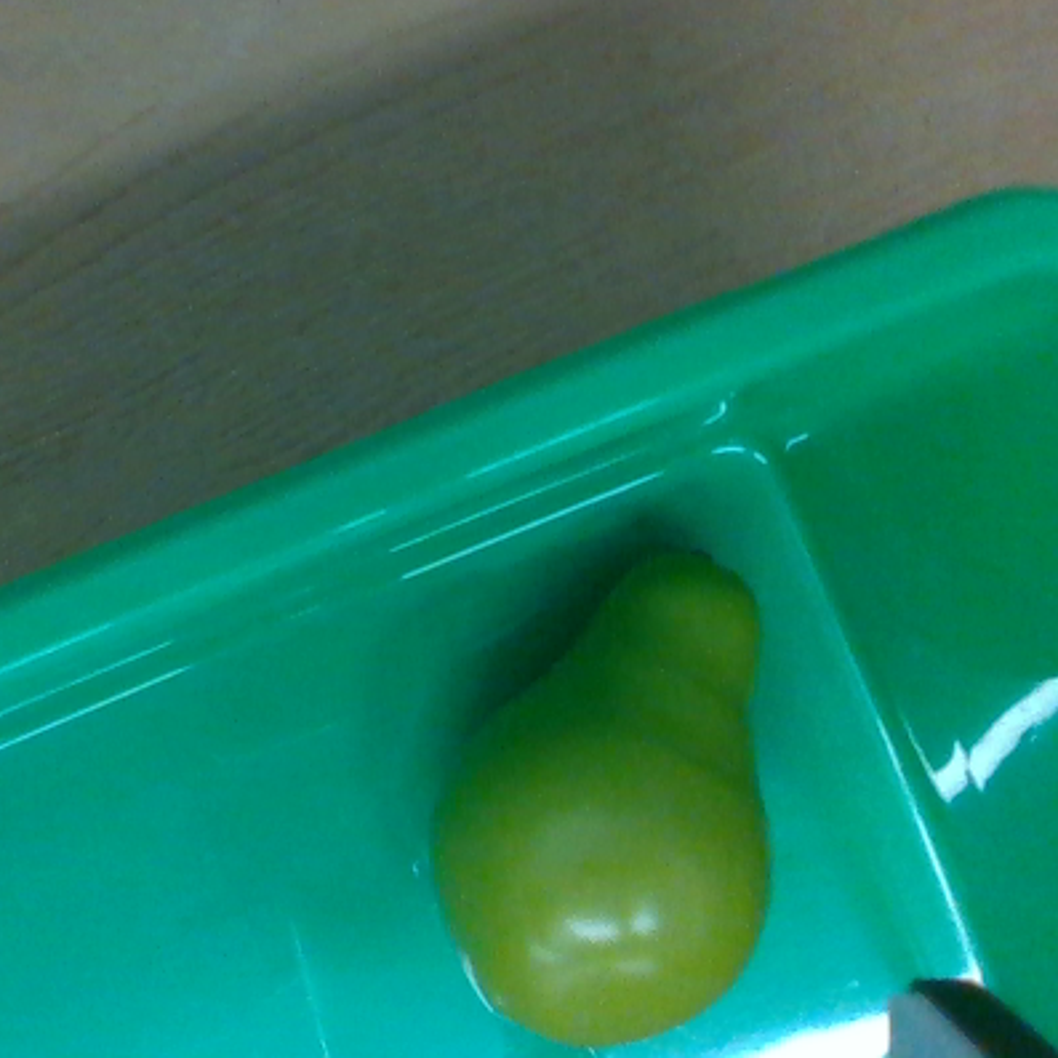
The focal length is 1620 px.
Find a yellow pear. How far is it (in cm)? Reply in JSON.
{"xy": [600, 851], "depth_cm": 29.1}
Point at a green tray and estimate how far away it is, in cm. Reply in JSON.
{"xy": [107, 811], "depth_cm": 34.6}
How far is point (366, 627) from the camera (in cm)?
34.9
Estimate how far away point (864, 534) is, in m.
0.33
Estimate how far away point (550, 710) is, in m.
0.31
